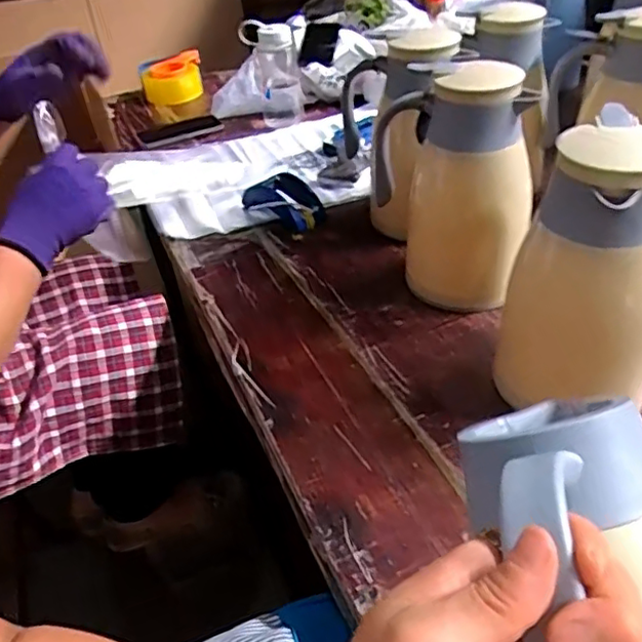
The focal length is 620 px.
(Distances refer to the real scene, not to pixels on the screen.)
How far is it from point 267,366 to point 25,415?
1.006 ft

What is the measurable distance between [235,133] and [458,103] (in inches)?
27.89

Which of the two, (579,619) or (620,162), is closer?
(579,619)

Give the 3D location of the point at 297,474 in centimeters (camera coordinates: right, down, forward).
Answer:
(-2.1, 13.8, 55.6)

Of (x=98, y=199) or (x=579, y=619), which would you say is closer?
(x=579, y=619)

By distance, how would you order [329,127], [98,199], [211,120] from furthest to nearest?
1. [211,120]
2. [329,127]
3. [98,199]

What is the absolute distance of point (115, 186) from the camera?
2.765 ft

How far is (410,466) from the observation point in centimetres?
55.2

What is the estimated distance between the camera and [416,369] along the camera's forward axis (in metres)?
0.659

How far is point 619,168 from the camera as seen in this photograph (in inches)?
17.60

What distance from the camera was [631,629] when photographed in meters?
0.192

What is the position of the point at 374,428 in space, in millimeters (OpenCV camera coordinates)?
(52, 104, 600)

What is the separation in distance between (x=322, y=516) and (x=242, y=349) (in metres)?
0.244

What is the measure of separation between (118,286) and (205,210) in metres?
0.200

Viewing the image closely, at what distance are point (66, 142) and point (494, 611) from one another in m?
0.731

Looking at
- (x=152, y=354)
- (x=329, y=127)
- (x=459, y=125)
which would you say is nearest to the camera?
(x=459, y=125)

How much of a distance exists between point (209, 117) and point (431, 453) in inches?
39.57

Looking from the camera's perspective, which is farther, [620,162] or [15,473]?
[15,473]

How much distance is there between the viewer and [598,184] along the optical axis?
0.459 metres

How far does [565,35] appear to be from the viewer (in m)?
0.832

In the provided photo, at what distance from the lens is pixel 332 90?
50.23 inches

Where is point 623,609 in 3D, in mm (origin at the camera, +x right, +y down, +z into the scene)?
(95, 91, 195)

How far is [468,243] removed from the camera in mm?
681
